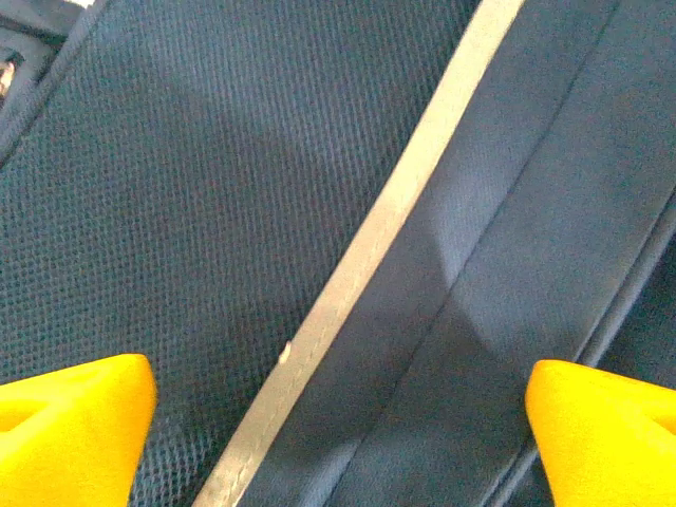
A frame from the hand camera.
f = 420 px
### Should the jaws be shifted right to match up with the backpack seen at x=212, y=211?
No

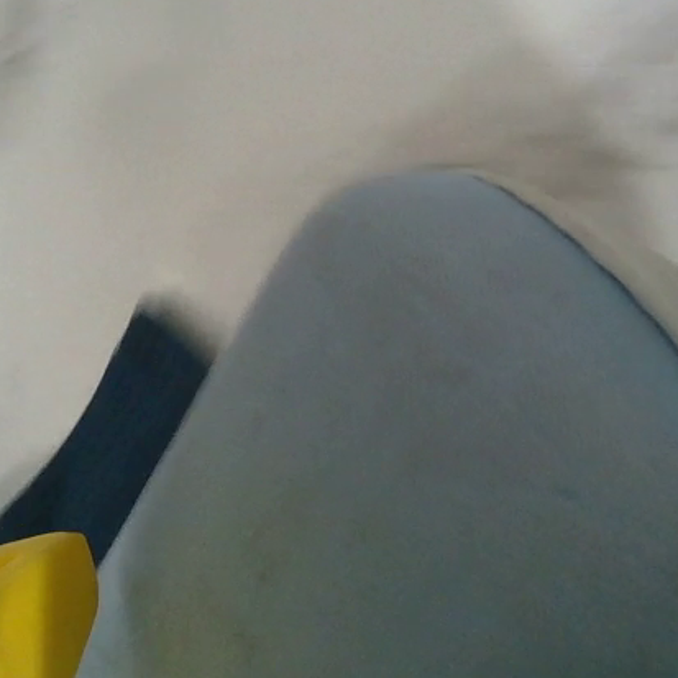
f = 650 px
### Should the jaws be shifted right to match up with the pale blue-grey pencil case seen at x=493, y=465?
Yes

